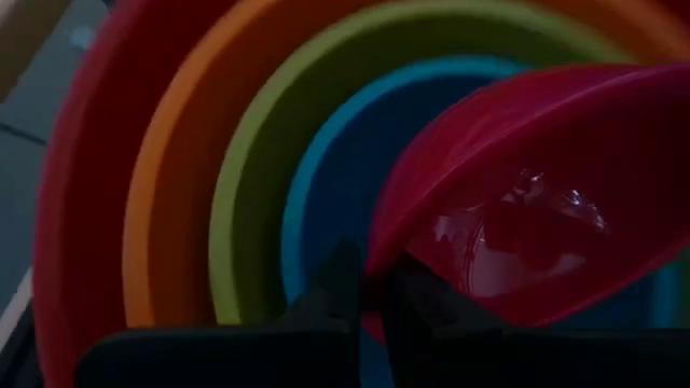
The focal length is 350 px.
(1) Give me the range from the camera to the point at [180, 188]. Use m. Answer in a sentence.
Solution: The range from the camera to the point at [180, 188] is 0.111 meters.
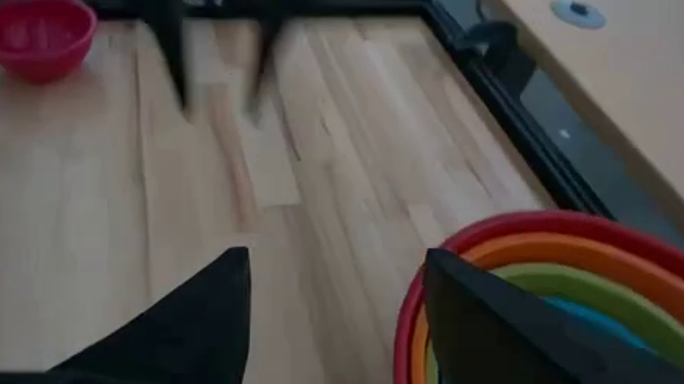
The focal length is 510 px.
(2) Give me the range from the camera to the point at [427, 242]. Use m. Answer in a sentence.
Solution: The range from the camera to the point at [427, 242] is 0.451 meters.
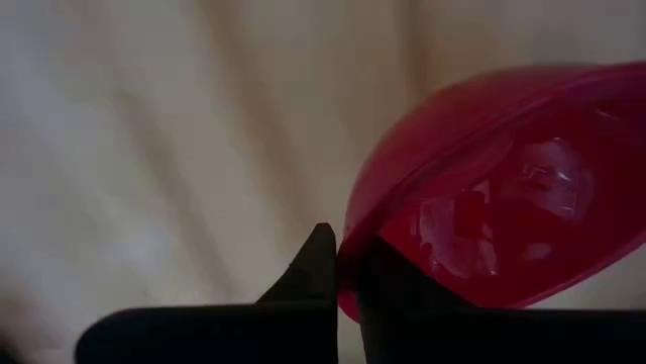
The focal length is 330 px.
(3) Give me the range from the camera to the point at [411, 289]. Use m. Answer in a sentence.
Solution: The range from the camera to the point at [411, 289] is 0.065 meters.
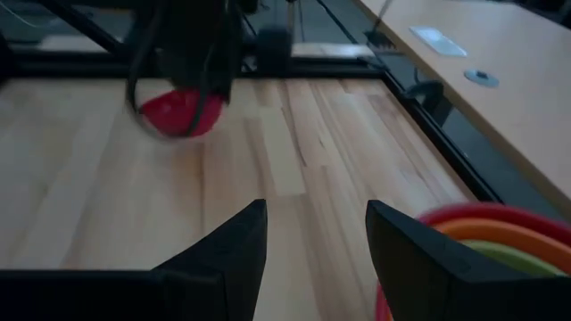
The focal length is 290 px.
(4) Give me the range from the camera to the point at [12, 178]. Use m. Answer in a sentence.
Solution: The range from the camera to the point at [12, 178] is 0.356 meters.
